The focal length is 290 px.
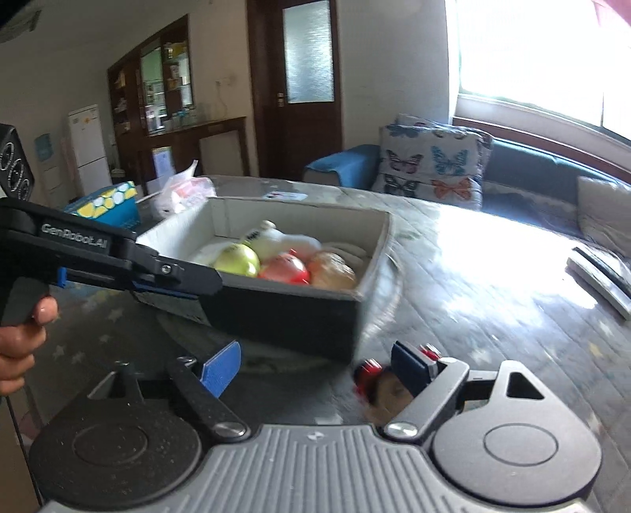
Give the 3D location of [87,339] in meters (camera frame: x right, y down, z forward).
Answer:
(-0.268, 0.077, 0.263)

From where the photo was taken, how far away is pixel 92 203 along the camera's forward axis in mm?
408

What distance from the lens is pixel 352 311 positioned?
0.683 feet

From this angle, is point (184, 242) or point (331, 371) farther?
point (184, 242)

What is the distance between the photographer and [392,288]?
0.325 m

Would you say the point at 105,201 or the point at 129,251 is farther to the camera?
the point at 105,201

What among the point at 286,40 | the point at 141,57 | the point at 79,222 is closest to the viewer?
the point at 79,222

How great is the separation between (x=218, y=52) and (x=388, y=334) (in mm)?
2888

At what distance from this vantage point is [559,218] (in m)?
1.251

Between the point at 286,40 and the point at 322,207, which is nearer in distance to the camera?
the point at 322,207

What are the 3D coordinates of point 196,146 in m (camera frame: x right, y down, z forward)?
(-1.184, -1.282, 2.593)

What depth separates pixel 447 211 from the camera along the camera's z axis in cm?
51.4

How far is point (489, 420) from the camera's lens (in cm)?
5.3

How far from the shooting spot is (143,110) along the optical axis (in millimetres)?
3152

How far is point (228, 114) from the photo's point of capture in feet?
7.656

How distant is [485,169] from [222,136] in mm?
2221

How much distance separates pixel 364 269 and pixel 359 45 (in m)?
1.981

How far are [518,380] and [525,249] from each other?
0.430 m

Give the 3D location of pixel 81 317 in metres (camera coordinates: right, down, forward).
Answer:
(-0.309, 0.058, 0.295)

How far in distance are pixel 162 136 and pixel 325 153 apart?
136.1 cm

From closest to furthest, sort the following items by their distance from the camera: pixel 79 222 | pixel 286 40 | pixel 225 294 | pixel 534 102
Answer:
pixel 79 222 < pixel 225 294 < pixel 534 102 < pixel 286 40

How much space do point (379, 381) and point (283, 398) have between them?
83 mm

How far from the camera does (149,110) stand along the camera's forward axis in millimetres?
3223
